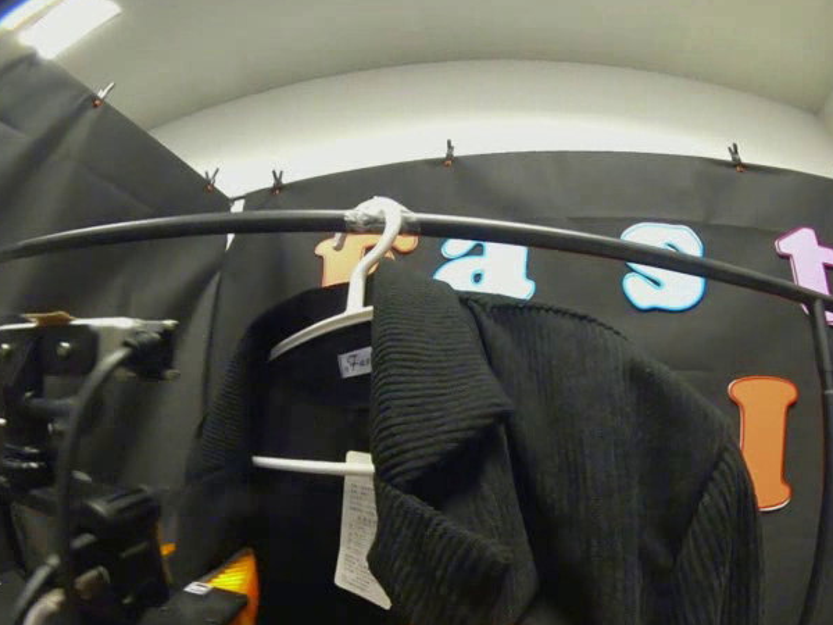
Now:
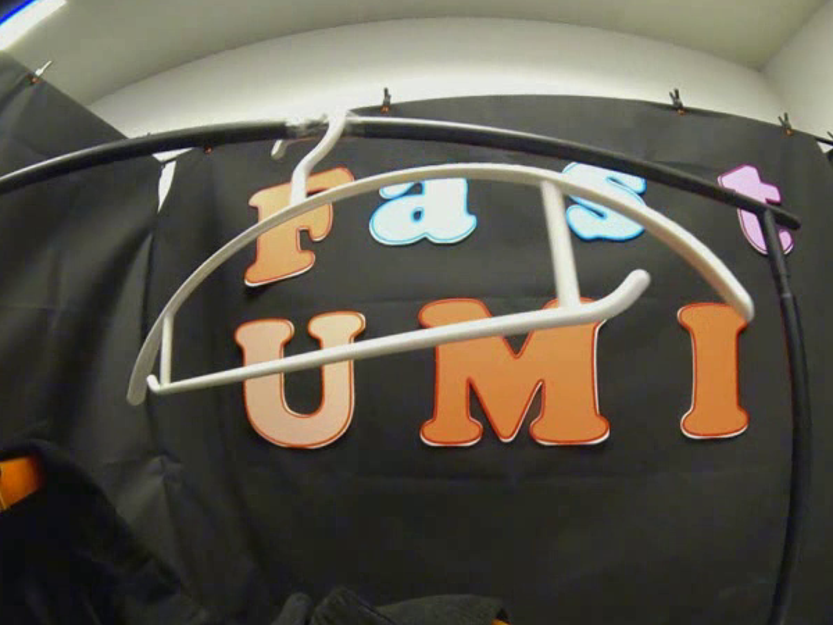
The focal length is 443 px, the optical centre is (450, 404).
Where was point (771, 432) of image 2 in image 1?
[808, 504]
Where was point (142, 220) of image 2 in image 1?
[209, 259]
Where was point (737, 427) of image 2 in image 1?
[780, 500]
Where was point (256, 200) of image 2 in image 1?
[321, 250]
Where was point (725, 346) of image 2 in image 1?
[774, 420]
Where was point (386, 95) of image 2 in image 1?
[449, 147]
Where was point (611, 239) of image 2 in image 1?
[667, 309]
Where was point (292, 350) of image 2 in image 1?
hidden
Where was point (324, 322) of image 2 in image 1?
hidden
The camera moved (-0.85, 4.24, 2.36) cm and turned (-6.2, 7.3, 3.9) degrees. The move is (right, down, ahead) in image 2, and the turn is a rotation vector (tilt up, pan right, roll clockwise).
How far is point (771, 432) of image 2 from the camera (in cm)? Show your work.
Same point in image 1: (808, 504)
Lens distortion: too large to triangulate
Estimated depth ≈ 75.8 cm
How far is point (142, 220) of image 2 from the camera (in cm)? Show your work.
Same point in image 1: (209, 259)
Lens distortion: too large to triangulate
Estimated depth ≈ 93.2 cm
